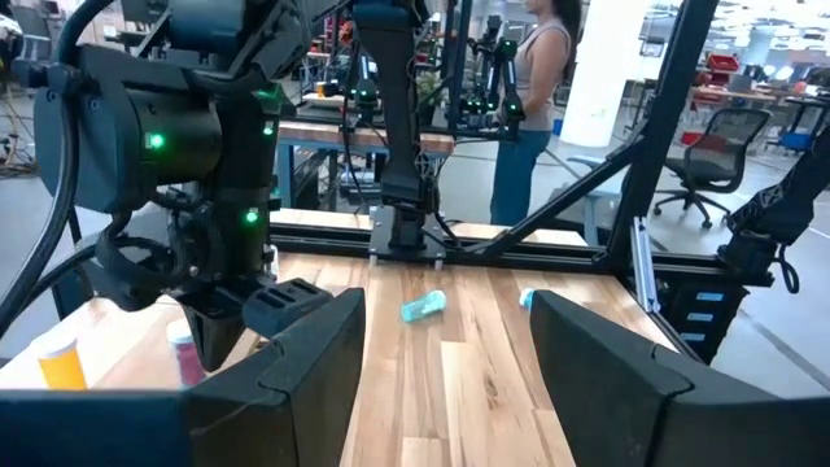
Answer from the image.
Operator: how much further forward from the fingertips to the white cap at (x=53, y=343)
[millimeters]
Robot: about 171 mm
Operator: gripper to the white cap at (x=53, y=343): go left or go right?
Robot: left
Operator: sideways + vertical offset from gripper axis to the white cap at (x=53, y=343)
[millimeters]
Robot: 286 mm left, then 128 mm down
